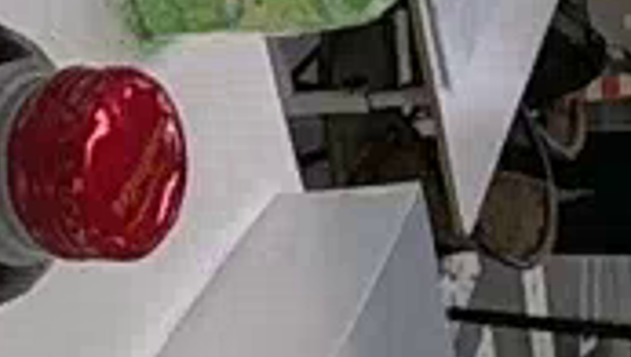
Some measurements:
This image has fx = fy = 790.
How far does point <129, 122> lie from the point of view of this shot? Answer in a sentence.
Point <129, 122> sits 14.3 centimetres from the camera.
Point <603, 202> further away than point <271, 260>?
Yep
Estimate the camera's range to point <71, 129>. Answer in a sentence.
The z-distance from the camera to point <71, 129> is 13.5 centimetres.
